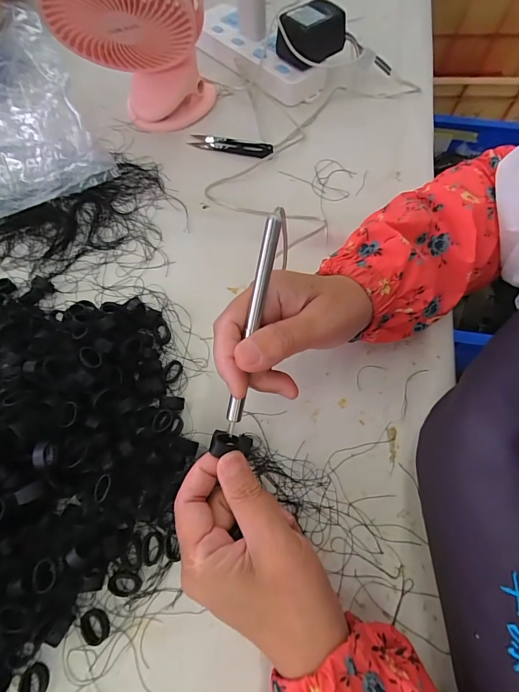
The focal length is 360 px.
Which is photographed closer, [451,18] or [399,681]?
[399,681]

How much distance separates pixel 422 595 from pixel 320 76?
0.537 m

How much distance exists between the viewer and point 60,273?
1.183 feet

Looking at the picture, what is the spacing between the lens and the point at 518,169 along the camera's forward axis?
28.2 cm

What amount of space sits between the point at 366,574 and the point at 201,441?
15.7 cm

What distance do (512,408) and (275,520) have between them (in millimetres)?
152

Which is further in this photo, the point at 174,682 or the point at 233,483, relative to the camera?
the point at 174,682

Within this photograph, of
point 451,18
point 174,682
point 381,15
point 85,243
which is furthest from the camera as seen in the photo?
point 451,18

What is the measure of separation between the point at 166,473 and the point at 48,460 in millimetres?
83

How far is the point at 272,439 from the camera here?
302 mm

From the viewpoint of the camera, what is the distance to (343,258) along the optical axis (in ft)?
0.883

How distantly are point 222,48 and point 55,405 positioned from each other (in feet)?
1.598

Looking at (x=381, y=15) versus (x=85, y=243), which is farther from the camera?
(x=381, y=15)

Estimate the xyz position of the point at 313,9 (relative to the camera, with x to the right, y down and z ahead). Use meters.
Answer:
(0.062, -0.386, 0.416)

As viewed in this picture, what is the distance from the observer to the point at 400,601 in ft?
0.832

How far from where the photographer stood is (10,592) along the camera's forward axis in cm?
23.3

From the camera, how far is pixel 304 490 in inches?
11.19

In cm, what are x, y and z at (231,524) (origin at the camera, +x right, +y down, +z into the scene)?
(-1.7, 10.9, 22.0)

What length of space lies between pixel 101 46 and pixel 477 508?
1.676 feet

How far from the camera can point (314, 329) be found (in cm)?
21.4

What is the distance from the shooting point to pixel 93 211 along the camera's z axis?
1.234 feet

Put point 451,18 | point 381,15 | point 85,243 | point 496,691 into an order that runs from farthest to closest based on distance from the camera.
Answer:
point 451,18, point 381,15, point 85,243, point 496,691

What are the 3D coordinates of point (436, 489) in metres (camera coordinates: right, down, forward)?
(0.125, 0.101, 0.257)
